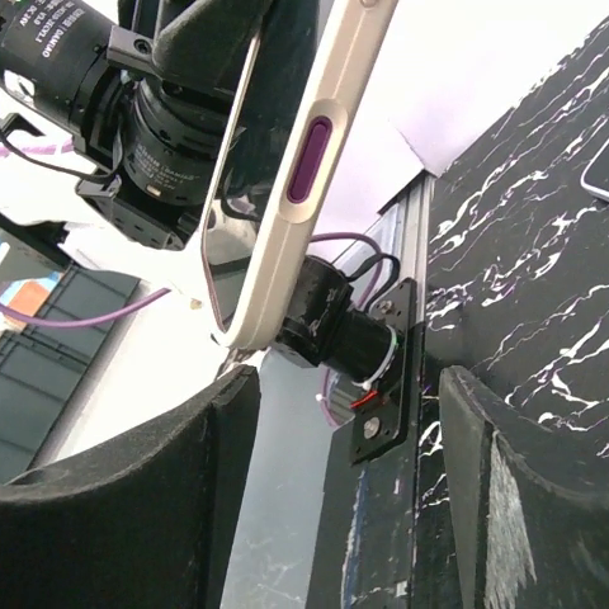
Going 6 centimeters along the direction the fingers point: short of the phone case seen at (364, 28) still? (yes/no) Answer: No
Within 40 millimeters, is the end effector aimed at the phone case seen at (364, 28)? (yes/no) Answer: No
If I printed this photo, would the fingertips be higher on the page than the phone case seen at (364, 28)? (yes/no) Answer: No
